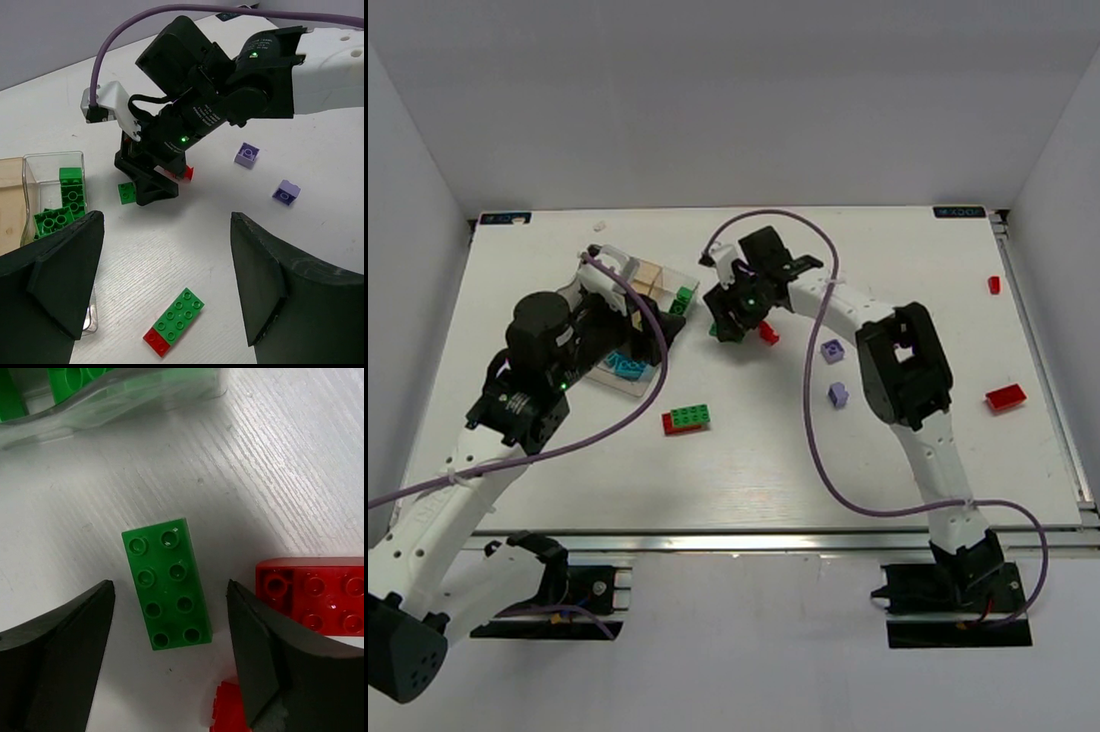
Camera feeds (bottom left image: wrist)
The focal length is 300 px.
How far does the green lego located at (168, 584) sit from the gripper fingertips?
About 1.0 cm.
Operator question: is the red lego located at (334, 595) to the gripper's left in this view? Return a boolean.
False
